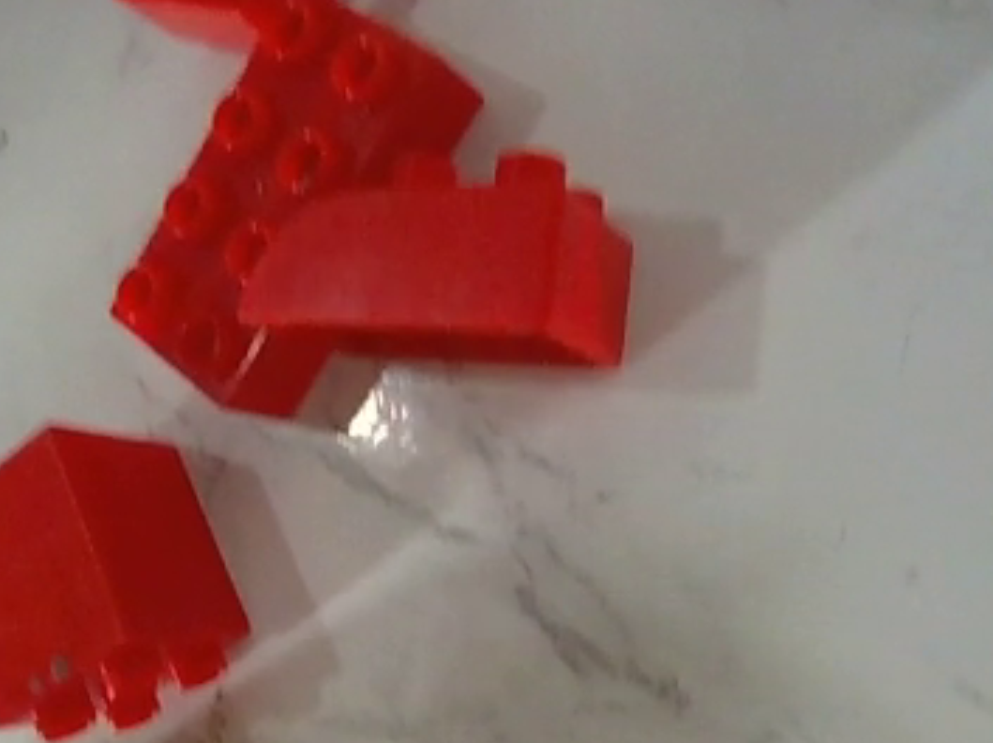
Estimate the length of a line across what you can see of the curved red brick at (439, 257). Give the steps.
Real span ≈ 5.2 cm
Endpoints: (266, 253), (632, 262)
Apparent span = √((632 - 266)² + (262 - 253)²) = 366 px
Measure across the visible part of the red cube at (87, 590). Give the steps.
Real span ≈ 5.2 cm
Endpoints: (28, 442), (141, 724)
Apparent span = √((141 - 28)² + (724 - 442)²) = 304 px
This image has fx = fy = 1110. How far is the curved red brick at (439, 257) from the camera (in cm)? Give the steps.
Distance = focal length × real span / apparent span = 1110 × 5.2 / 366 = 15.8 cm
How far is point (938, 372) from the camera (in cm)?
14.2
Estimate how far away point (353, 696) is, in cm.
17.8
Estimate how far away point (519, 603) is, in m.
0.166
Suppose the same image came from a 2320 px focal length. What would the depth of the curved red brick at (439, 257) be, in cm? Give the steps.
Distance = focal length × real span / apparent span = 2320 × 5.2 / 366 = 33.0 cm
